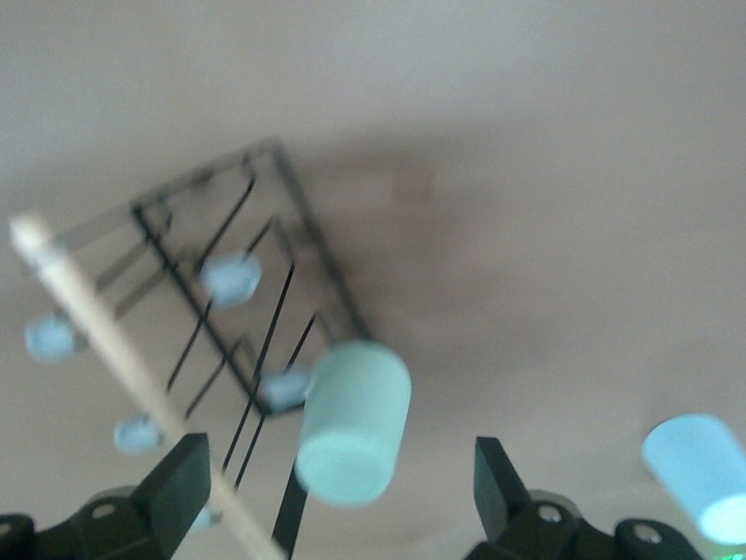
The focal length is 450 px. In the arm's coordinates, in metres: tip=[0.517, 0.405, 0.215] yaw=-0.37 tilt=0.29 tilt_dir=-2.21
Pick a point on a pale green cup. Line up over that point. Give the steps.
Pale green cup: at (353, 422)
Where the gripper would land: (380, 250)
Offset right in the picture ≈ -0.008 m
Offset up in the picture ≈ -0.059 m
Picture right, in the arm's axes = (cos(yaw), sin(yaw)) = (cos(-0.37), sin(-0.37)) = (0.932, -0.362)
Picture up, in the arm's axes = (-sin(yaw), cos(yaw)) = (0.362, 0.932)
Move = offset right * picture right + offset up * picture up = -0.008 * (0.932, -0.362) + (-0.059) * (0.362, 0.932) = (-0.029, -0.052) m
Target = tip + move = (0.517, 0.405) + (-0.029, -0.052) = (0.488, 0.353) m
Distance to move = sqrt((-0.029)^2 + (-0.052)^2) = 0.060 m
Lined up before moving (within 0.02 m)? 0.060 >= 0.02, so no
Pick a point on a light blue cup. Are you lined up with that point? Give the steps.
Light blue cup: at (703, 473)
Where the gripper would land: (380, 250)
Offset right in the picture ≈ 0.268 m
Offset up in the picture ≈ -0.173 m
Picture right, in the arm's axes = (cos(yaw), sin(yaw)) = (cos(-0.37), sin(-0.37)) = (0.932, -0.362)
Picture up, in the arm's axes = (-sin(yaw), cos(yaw)) = (0.362, 0.932)
Move = offset right * picture right + offset up * picture up = 0.268 * (0.932, -0.362) + (-0.173) * (0.362, 0.932) = (0.187, -0.258) m
Target = tip + move = (0.517, 0.405) + (0.187, -0.258) = (0.704, 0.147) m
Distance to move = sqrt(0.187^2 + (-0.258)^2) = 0.319 m
Lined up (within 0.02 m)? 0.319 >= 0.02, so no
